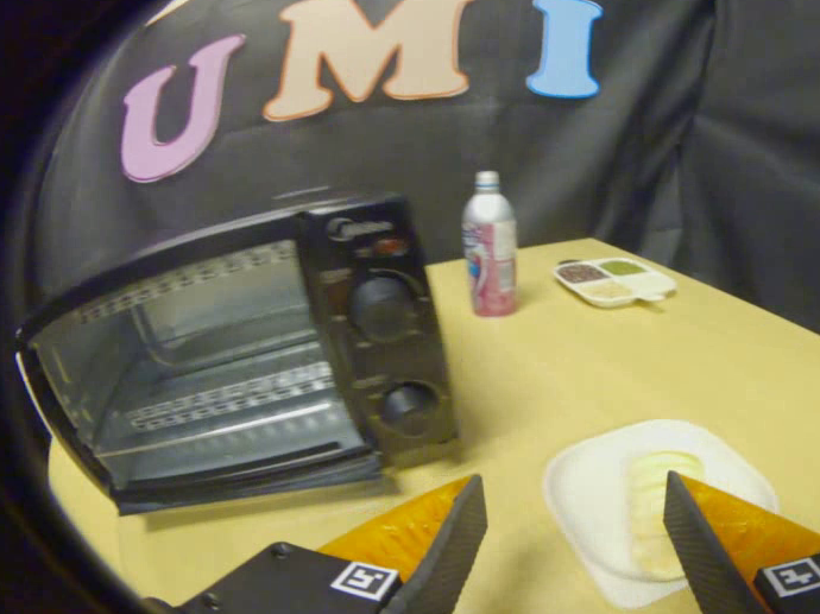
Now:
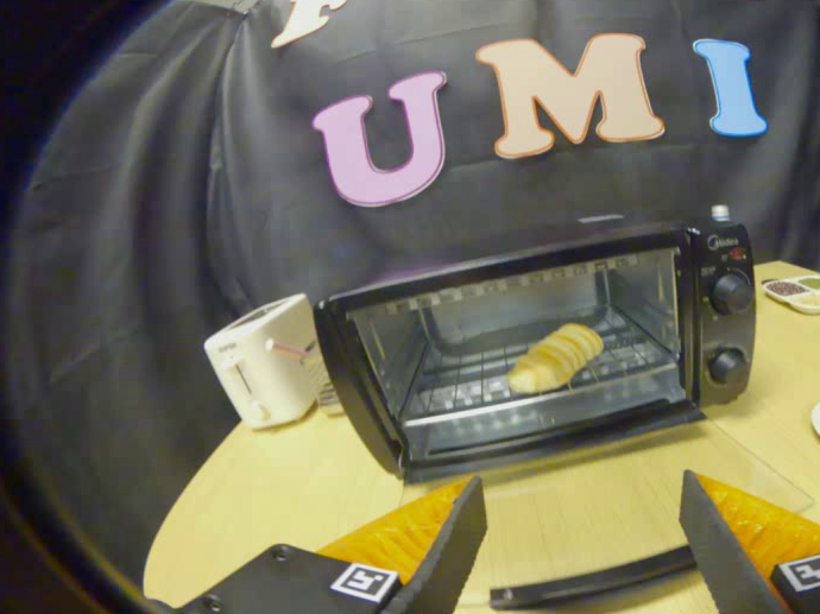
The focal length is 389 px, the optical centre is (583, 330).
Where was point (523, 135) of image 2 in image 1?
[298, 95]
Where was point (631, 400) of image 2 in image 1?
[306, 440]
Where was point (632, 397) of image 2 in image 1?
[307, 436]
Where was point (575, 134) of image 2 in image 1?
[358, 92]
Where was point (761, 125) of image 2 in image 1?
[590, 88]
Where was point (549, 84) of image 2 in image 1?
[343, 39]
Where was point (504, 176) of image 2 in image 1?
[275, 143]
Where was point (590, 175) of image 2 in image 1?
[371, 139]
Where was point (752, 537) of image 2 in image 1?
on the gripper
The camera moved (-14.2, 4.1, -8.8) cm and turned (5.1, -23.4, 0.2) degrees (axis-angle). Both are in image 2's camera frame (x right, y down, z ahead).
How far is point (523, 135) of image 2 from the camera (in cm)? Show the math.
In image 1: (298, 95)
Lens distortion: too large to triangulate
Estimated depth ≈ 67.7 cm
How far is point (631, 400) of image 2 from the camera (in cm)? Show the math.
In image 1: (306, 440)
Lens distortion: too large to triangulate
Estimated depth ≈ 33.9 cm
